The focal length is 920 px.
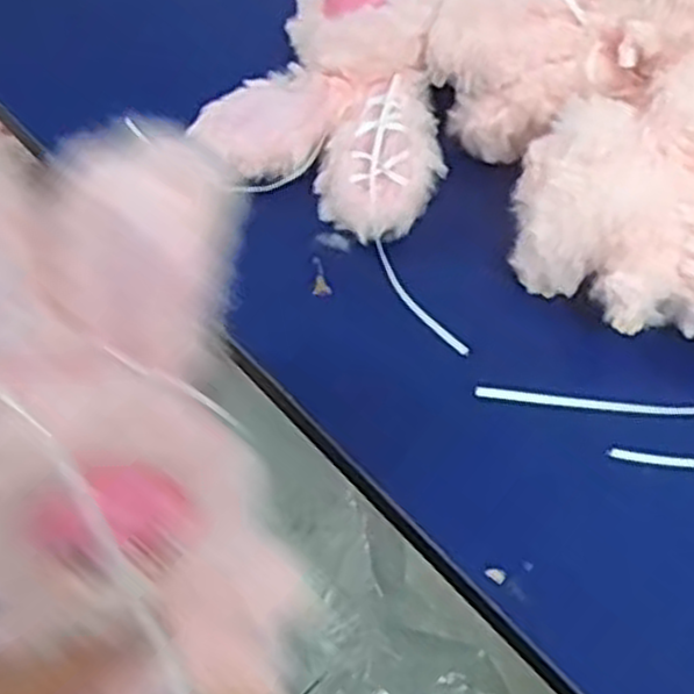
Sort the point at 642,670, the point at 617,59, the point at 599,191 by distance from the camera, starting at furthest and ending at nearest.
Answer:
the point at 617,59, the point at 599,191, the point at 642,670

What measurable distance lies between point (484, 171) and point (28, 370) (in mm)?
261

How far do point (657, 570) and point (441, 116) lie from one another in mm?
238

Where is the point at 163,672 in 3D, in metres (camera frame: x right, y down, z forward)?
(-0.065, 0.114, 0.325)

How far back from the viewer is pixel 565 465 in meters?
0.395

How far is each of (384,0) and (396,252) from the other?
128 millimetres

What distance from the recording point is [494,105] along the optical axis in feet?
1.491

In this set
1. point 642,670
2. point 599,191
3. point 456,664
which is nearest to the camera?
point 642,670

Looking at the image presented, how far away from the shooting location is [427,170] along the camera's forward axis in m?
0.444

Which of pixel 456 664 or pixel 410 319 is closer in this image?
pixel 410 319

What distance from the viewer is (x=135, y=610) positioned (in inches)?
12.45

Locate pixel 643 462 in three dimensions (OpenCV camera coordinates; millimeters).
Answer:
(125, 49, 397)

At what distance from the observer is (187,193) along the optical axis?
32.8cm

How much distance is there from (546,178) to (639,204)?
41 mm

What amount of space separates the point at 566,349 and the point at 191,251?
0.189 meters

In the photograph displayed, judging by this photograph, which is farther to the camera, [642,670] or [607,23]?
[607,23]

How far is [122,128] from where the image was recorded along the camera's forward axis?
1.077 feet

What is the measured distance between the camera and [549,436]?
1.319 ft

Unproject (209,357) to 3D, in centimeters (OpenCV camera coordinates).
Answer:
(-5.2, 0.4, 34.8)

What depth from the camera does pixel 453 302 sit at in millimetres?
434

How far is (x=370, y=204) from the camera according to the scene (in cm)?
43.2

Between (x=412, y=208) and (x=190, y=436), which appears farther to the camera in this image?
(x=412, y=208)

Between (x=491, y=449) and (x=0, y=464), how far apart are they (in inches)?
7.91
